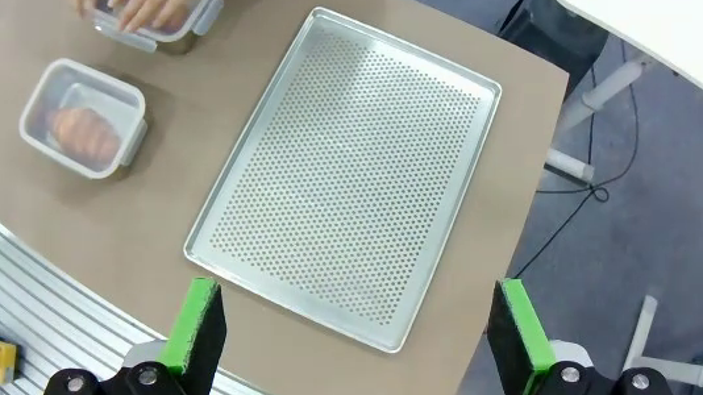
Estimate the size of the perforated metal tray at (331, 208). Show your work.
True size ≈ 40.7 cm
Opposite edges: (287, 308), (407, 43)
Size in the image = √((407 - 287)² + (308 - 43)²) = 291 px
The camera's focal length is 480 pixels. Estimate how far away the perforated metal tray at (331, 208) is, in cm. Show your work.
Distance = focal length · true size / size in the image = 480 · 40.7 / 291 = 67.1 cm
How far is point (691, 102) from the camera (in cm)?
171.6
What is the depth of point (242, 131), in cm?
64.4
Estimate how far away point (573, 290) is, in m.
1.491
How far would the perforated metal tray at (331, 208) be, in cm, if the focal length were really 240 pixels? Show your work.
Distance = focal length · true size / size in the image = 240 · 40.7 / 291 = 33.6 cm
